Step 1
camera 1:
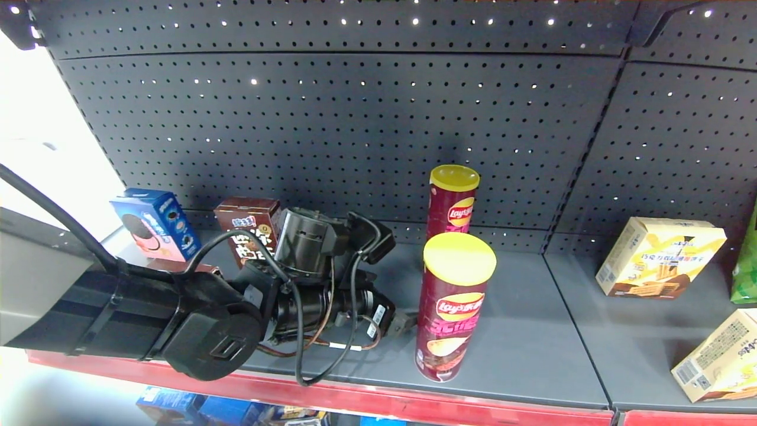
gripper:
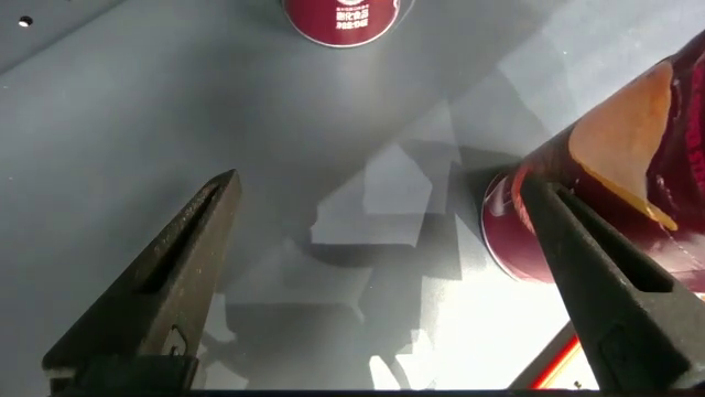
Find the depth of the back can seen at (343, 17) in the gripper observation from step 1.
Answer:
20.1 cm
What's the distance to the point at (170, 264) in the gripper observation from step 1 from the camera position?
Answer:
9.1 cm
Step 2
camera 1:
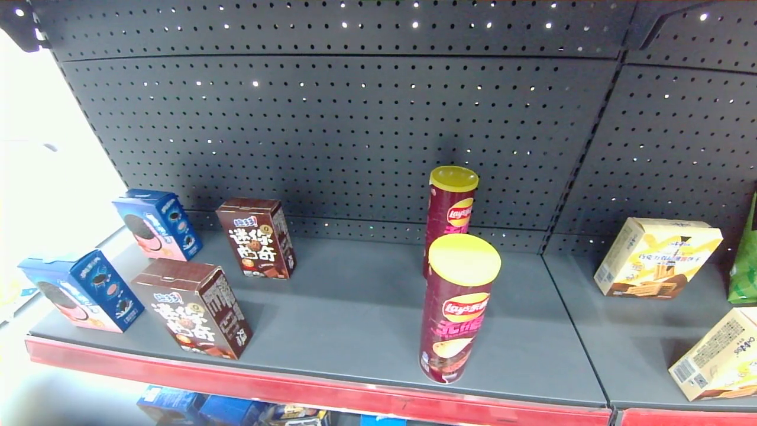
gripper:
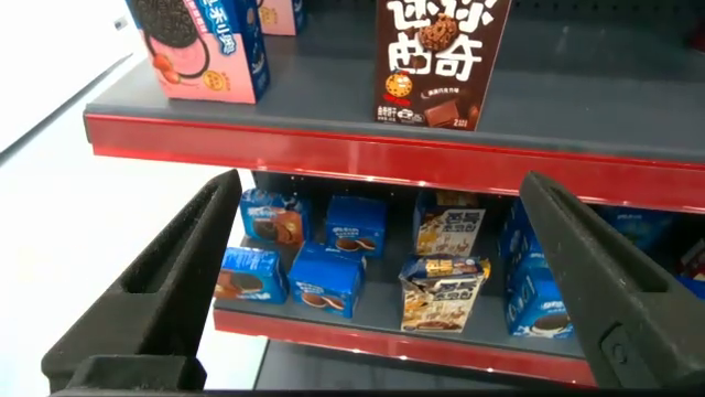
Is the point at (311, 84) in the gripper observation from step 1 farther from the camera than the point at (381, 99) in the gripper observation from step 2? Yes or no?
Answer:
no
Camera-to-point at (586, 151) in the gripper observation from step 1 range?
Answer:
12.0 cm
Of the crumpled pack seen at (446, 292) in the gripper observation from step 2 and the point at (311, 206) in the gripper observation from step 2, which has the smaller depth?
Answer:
the crumpled pack seen at (446, 292) in the gripper observation from step 2
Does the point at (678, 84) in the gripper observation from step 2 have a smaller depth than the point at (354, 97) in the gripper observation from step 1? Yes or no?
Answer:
no
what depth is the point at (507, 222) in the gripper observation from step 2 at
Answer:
65.3 cm
